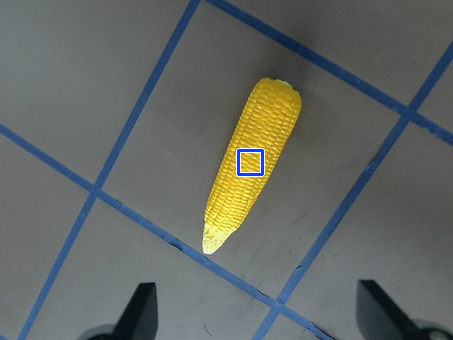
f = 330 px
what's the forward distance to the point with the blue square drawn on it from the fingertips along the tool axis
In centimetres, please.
14.2
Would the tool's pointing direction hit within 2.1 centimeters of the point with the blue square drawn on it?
no
